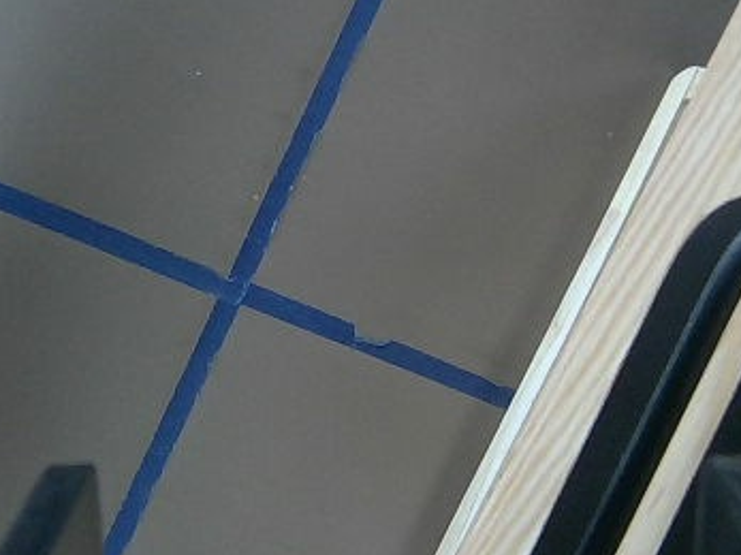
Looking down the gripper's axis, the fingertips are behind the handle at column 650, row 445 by 20 mm.
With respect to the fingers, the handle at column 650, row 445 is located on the right.
